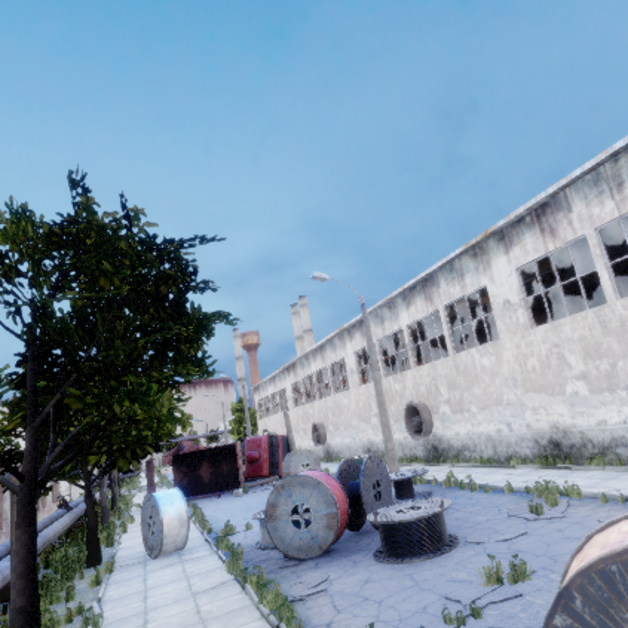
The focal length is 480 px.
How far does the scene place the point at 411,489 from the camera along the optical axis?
1752 cm

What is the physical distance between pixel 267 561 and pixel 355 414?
23.5 metres

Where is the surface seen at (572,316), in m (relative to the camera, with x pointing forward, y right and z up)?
(16.62, 9.64, -0.12)

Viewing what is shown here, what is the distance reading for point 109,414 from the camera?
27.7 feet

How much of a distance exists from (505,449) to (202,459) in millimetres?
22028

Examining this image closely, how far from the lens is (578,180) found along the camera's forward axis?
51.9 feet

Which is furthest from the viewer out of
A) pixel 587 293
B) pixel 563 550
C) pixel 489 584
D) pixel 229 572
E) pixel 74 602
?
pixel 587 293

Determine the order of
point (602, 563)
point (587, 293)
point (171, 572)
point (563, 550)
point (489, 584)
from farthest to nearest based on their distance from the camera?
point (587, 293) → point (171, 572) → point (563, 550) → point (489, 584) → point (602, 563)

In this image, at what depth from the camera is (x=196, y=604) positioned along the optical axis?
11.0 metres

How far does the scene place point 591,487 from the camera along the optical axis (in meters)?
13.3

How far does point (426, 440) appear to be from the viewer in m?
27.0

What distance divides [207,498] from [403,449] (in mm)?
13423

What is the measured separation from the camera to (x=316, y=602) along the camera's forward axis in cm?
945

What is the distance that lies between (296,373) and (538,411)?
3315cm

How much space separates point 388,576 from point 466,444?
48.8ft

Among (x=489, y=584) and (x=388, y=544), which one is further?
(x=388, y=544)

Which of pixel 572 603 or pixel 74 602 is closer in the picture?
pixel 572 603

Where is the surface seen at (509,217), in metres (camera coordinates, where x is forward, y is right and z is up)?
(18.62, 8.15, 3.98)

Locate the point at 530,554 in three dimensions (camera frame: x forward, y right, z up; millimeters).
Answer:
(9239, 4377, -4811)

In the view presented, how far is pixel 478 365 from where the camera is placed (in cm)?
2199

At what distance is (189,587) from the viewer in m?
12.5

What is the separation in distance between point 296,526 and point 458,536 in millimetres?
4188

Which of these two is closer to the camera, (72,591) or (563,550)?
(563,550)
